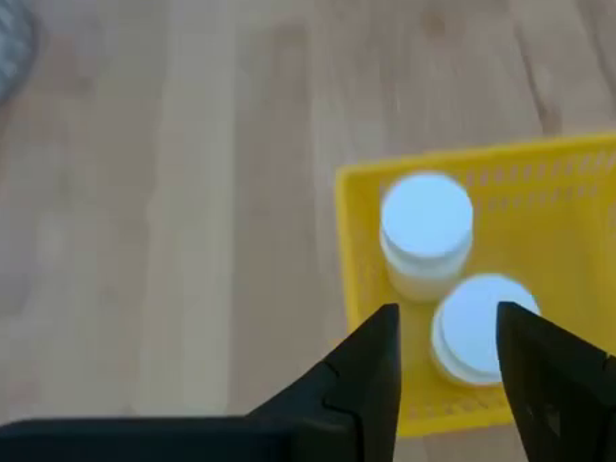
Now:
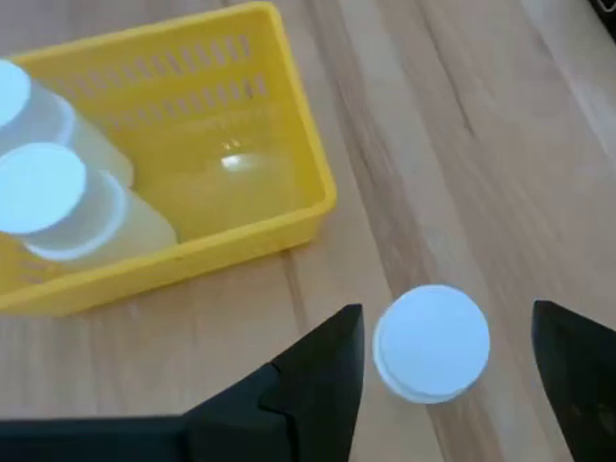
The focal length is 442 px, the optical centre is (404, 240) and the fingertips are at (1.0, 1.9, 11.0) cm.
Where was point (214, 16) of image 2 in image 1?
[608, 138]
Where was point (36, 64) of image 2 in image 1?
[443, 165]
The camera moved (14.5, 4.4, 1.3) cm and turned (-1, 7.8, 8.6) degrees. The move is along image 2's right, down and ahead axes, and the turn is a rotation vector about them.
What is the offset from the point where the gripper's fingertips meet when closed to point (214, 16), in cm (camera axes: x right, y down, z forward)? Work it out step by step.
Match in image 1: (608, 138)
Lens distortion: small
With the camera's turn undone = (608, 138) rotated by (1, -7.8, -8.6) degrees = (523, 111)
Shift in x = 523 − 214 = 309 px
Pixels from centre = 523 − 404 = 119 px
Depth = (focal length × move right − pixels from centre × move ahead) / shift = (442 × 14.5 − 119 × 1.3) / 309 = (6409 − 154.7) / 309 = 6254.3 / 309 = 20.2 cm
Right of the camera ≈ -8.9 cm
Down from the camera ≈ -10.3 cm
Offset = (right, down, depth) − fingertips = (-8.9, -10.3, 20.2) − (1.0, 1.9, 11.0) = (-9.9, -12.2, 9.2) cm
Between the fingers? no
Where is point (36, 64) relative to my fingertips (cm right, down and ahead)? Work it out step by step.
Match in image 1: (443, 165)
Lens distortion: small
With the camera's turn undone = (443, 165) rotated by (1, -7.8, -8.6) degrees = (371, 157)
Shift in x = 371 − 36 = 335 px
Pixels from centre = 371 − 404 = -33 px
Depth = (focal length × move right − pixels from centre × move ahead) / shift = (442 × 14.5 − (-33) × 1.3) / 335 = (6409 − (-42.9)) / 335 = 6451.9 / 335 = 19.3 cm
Right of the camera ≈ -16.3 cm
Down from the camera ≈ -7.8 cm
Offset = (right, down, depth) − fingertips = (-16.3, -7.8, 19.3) − (1.0, 1.9, 11.0) = (-17.3, -9.7, 8.3) cm
Between the fingers? no
